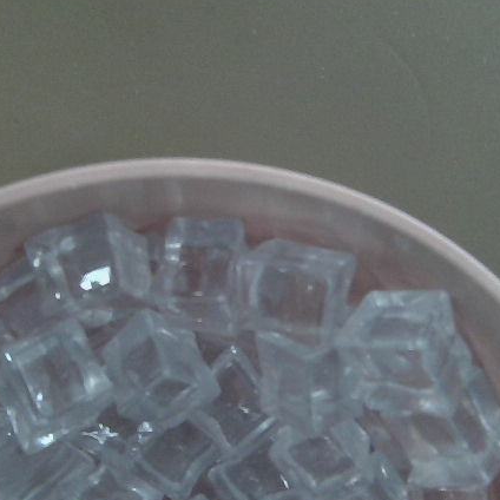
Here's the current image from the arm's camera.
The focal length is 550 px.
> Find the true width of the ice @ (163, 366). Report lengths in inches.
1 in.
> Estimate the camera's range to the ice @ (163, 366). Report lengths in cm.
14 cm.
